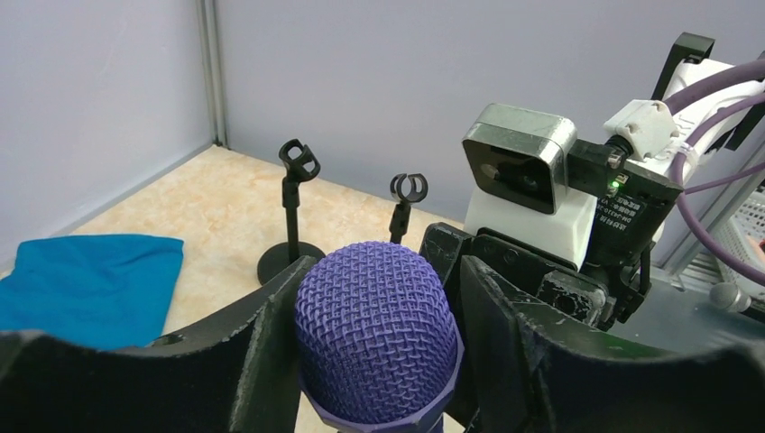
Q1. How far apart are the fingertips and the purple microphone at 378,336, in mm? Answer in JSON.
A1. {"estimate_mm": 52}

